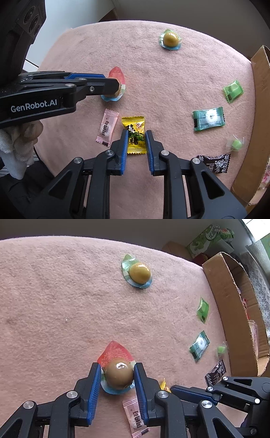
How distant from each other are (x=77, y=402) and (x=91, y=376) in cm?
2.5

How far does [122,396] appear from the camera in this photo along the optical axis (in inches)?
5.39

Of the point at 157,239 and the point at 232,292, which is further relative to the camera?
the point at 157,239

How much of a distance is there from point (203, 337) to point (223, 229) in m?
0.794

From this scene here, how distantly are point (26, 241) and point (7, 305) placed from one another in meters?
0.094

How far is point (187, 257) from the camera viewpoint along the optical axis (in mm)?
767

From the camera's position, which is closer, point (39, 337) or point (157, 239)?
point (39, 337)

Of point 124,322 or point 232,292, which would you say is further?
point 232,292

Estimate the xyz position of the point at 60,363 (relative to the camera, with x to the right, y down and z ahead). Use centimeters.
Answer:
(-6.7, 3.2, 11.8)

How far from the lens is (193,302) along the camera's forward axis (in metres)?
0.230

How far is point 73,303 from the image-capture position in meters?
0.138

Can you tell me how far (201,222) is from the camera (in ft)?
1.948

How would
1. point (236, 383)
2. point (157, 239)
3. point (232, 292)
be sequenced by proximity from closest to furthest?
point (236, 383) → point (232, 292) → point (157, 239)

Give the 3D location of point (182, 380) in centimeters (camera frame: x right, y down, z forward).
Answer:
(6.4, 6.8, 17.8)

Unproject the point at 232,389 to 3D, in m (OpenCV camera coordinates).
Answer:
(0.119, 0.071, 0.135)

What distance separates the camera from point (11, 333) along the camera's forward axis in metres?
0.101

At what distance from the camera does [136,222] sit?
57.3cm

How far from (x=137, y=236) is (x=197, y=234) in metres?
0.378

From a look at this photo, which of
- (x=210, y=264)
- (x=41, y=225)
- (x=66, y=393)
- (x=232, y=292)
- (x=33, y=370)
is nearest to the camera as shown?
(x=66, y=393)

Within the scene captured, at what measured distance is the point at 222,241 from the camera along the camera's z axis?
0.600 metres

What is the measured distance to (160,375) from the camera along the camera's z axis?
6.47 inches

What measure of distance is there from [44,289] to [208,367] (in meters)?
0.252

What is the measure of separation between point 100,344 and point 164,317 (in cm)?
9.2
